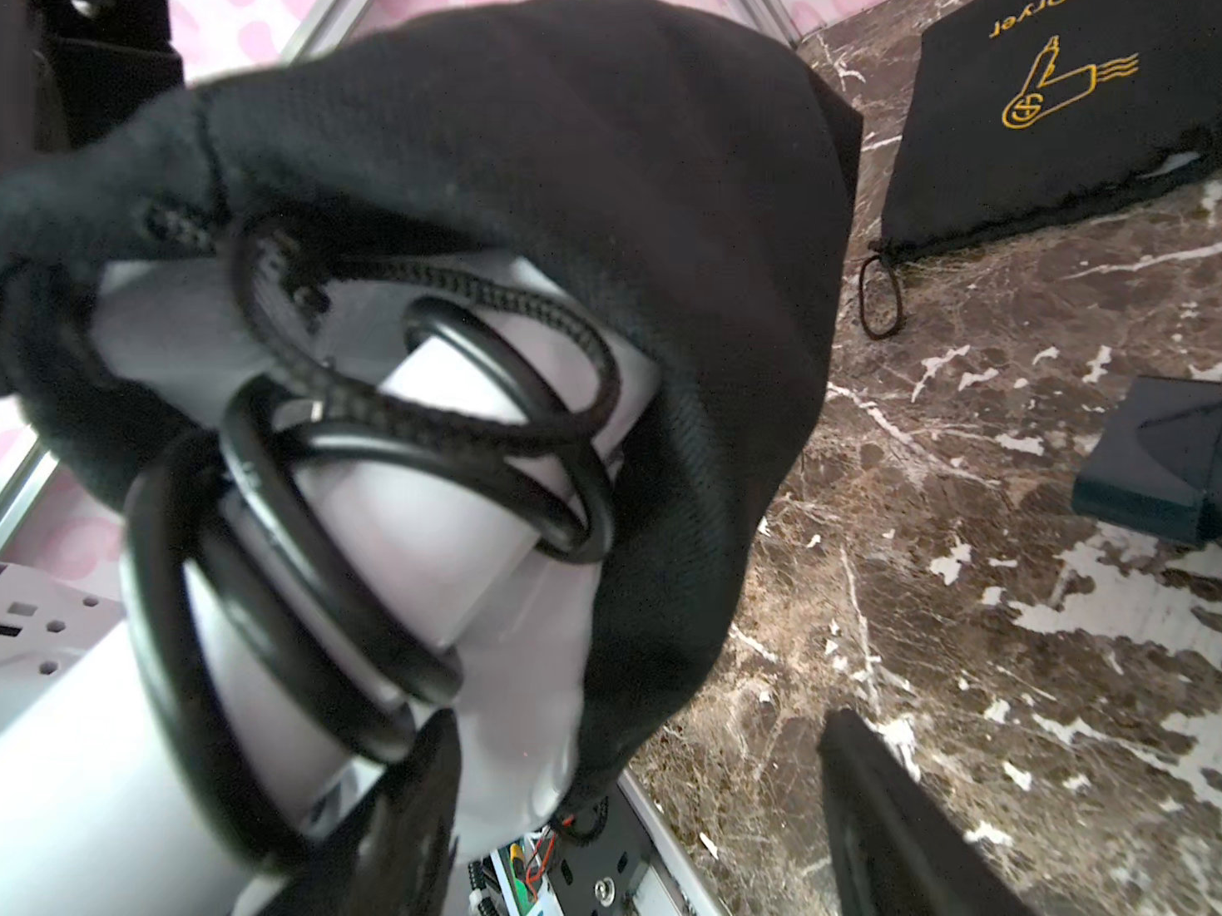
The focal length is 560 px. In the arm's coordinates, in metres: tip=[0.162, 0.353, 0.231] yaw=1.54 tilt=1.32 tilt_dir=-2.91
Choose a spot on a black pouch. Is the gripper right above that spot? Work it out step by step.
Black pouch: at (1083, 102)
Where the gripper would land: (640, 737)
Error right in the image ≈ 0.175 m
Error up in the image ≈ 0.347 m
Image right, in the arm's axes = (cos(yaw), sin(yaw)) = (cos(1.54), sin(1.54)) = (0.031, 1.000)
Image up, in the arm's axes = (-sin(yaw), cos(yaw)) = (-1.000, 0.031)
Move = error right × image right + error up × image up = 0.175 × (0.031, 1.000) + 0.347 × (-1.000, 0.031) = (-0.342, 0.186) m
Goal = tip + move = (0.162, 0.353) + (-0.342, 0.186) = (-0.180, 0.539) m
Length of the move = √((-0.342)² + 0.186²) = 0.389 m
Lined up (within 0.02 m)? 0.389 ≥ 0.02, so no
